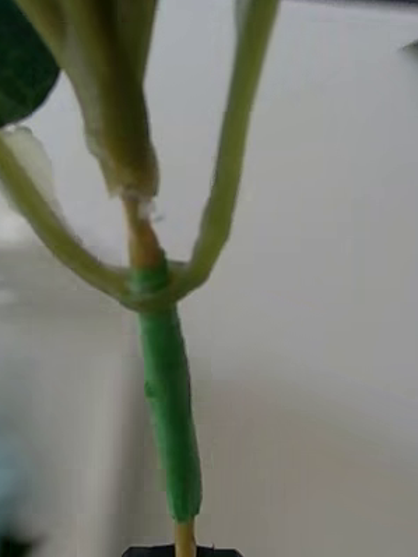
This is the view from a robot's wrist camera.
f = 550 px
quick q: the pale counter near (x=385, y=401) under 0.8 m from the cam? -> Yes.
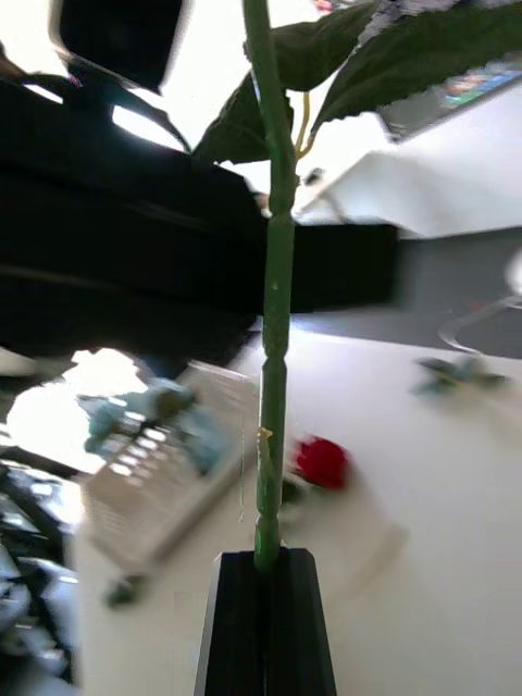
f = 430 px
quick q: the white box near (x=152, y=489) under 2 m from the cam? -> Yes.
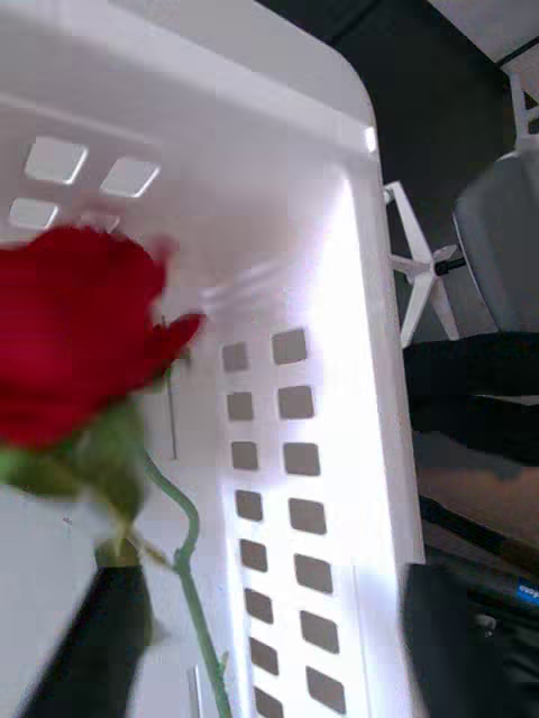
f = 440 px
quick q: pixel (x=358, y=369) under 0.3 m from the cam? -> Yes.
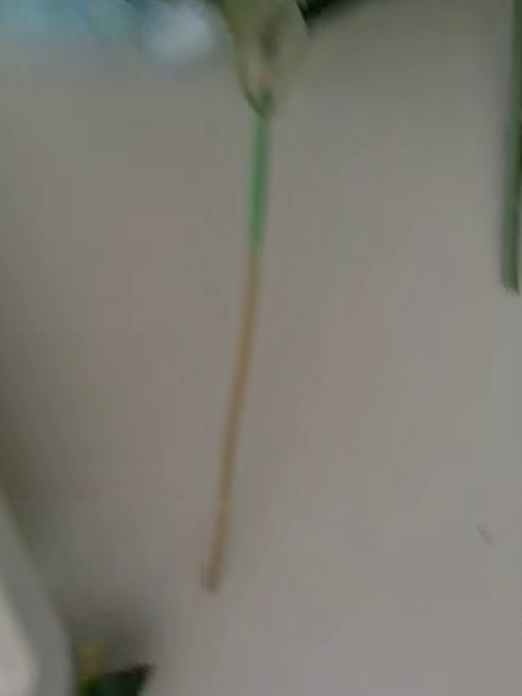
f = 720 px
quick q: pixel (x=188, y=448) under 0.39 m from the cam? -> Yes.
